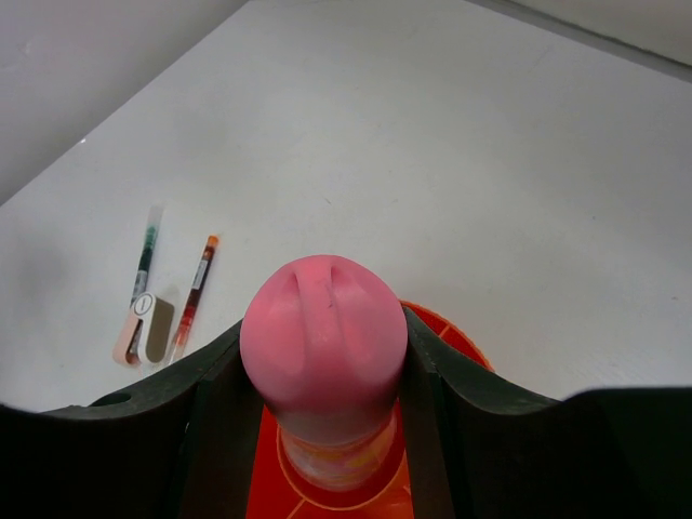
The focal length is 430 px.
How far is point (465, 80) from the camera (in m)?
0.415
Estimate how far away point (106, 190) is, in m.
0.529
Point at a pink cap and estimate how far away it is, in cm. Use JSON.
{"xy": [322, 332], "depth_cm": 10.4}
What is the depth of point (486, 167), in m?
0.364
